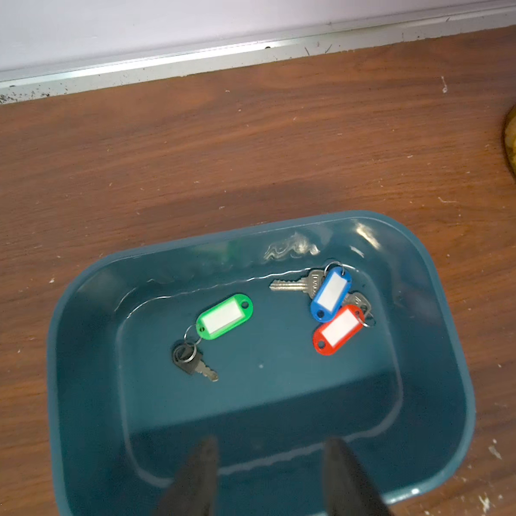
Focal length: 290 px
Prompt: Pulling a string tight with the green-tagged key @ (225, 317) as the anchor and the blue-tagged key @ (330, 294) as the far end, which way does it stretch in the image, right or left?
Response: right

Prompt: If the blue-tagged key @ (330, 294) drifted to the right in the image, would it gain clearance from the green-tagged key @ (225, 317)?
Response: yes

